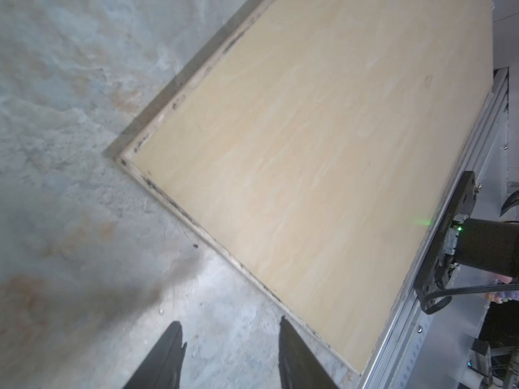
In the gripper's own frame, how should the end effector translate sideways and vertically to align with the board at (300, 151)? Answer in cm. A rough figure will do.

right 4 cm, up 5 cm

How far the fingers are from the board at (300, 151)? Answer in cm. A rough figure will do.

10 cm

